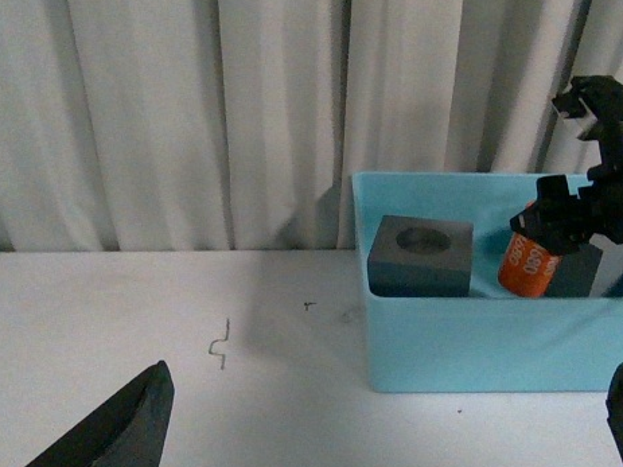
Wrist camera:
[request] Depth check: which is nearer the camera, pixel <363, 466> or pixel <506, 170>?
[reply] Pixel <363, 466> is nearer.
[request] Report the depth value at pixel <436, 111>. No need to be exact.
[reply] Estimated at 54 cm.
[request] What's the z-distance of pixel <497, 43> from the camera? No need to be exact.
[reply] Maybe 53 cm.
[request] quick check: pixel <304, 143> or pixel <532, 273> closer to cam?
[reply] Pixel <532, 273> sits closer.
